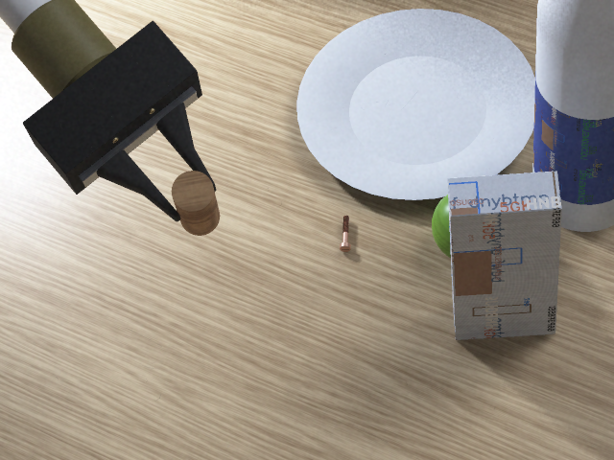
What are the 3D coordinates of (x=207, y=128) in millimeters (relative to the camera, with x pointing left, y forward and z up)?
(89, 1575, 90)

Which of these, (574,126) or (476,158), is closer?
(574,126)

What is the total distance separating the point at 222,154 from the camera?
61.33 inches

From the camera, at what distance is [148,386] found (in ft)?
4.703

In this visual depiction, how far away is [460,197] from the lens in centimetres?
129.1

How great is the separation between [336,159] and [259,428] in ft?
0.852

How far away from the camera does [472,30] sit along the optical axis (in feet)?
5.225

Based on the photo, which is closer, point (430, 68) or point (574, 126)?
point (574, 126)

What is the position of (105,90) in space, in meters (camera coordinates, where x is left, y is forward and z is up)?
(0.146, 1.274, 0.101)

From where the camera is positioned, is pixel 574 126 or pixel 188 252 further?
pixel 188 252

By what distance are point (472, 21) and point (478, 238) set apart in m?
0.349

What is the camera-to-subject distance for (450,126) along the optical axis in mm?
1547

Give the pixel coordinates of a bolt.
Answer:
(344,243)

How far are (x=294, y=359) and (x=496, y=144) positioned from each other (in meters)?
0.265

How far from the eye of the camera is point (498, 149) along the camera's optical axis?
151.9 centimetres

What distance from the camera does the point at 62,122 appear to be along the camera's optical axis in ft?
4.163

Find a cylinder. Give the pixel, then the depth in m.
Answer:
[196,202], 1.245 m

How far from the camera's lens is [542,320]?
1407mm

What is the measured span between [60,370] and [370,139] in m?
0.338
